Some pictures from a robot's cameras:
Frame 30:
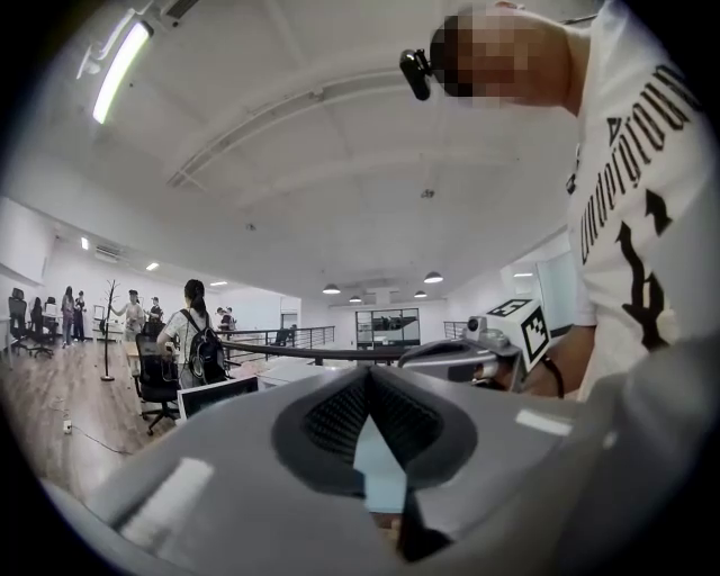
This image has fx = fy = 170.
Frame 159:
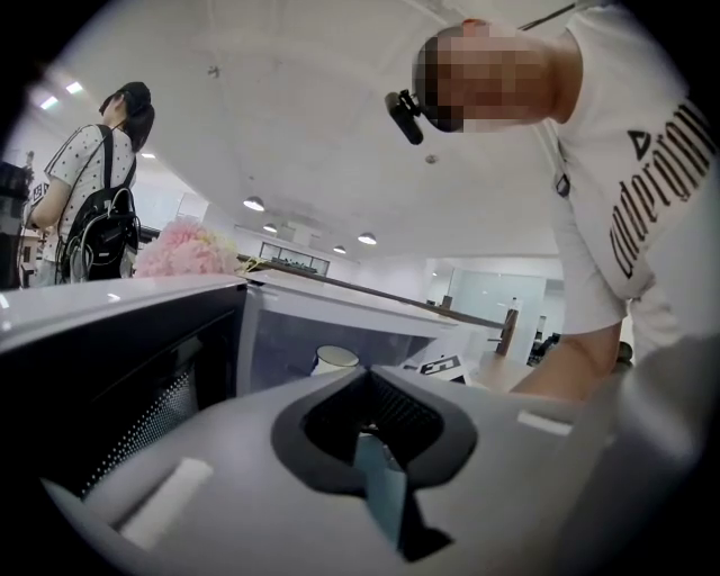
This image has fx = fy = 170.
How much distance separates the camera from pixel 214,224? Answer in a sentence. Looking through the camera, pixel 214,224 is about 4.40 m away.
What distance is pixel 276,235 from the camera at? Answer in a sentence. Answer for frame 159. The scene depth at pixel 276,235 is 6.29 m.
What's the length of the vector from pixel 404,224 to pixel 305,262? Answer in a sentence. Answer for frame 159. Going straight from pixel 404,224 to pixel 305,262 covers 4.31 m.
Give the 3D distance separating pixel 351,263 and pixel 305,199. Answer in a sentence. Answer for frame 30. Measured in 3D, the distance from pixel 351,263 to pixel 305,199 is 2.83 m.
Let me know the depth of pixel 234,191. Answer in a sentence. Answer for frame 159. The picture puts pixel 234,191 at a depth of 4.09 m.
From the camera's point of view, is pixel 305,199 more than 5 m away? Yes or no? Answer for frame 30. No
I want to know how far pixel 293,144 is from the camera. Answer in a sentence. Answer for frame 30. From where the picture was taken, pixel 293,144 is about 1.86 m away.
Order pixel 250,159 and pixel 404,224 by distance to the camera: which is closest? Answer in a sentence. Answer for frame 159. For pixel 250,159 versus pixel 404,224, closer to the camera is pixel 250,159.
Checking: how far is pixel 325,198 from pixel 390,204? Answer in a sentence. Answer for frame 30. Taking depth into account, pixel 325,198 and pixel 390,204 are 1.28 m apart.
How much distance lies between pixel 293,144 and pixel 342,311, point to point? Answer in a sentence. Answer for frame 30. Measured in 3D, the distance from pixel 293,144 to pixel 342,311 is 6.98 m.
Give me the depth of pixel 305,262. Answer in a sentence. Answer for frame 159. From the lens, pixel 305,262 is about 6.93 m away.
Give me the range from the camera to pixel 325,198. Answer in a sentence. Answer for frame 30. The estimated depth of pixel 325,198 from the camera is 2.99 m.
